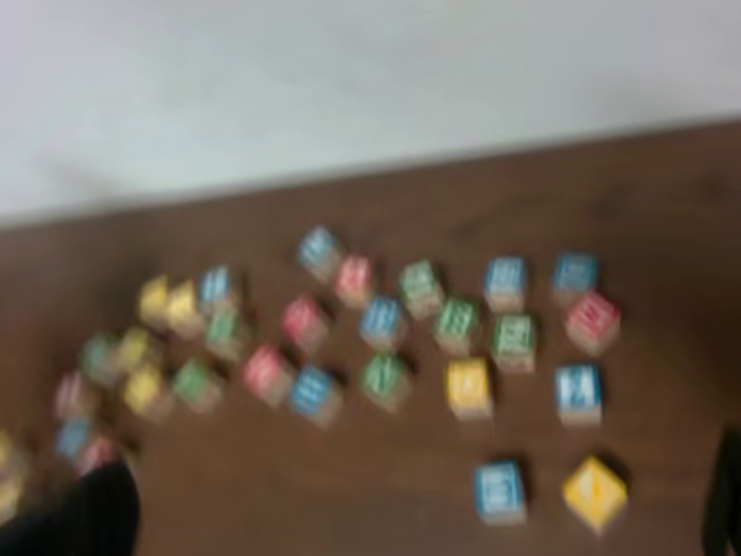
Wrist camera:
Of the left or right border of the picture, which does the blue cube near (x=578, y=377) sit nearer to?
right
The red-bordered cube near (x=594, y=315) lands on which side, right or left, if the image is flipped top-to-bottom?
right
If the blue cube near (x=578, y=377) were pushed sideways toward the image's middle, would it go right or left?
left
